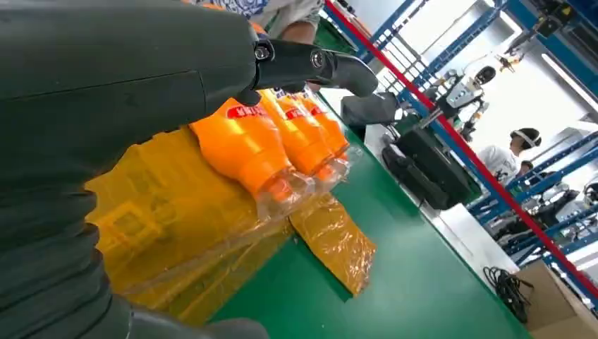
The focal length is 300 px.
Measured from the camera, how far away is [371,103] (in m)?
0.862

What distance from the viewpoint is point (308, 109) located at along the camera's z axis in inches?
18.03

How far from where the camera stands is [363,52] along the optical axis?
8.135 feet

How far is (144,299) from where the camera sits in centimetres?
19.2

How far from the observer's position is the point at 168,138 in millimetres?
298
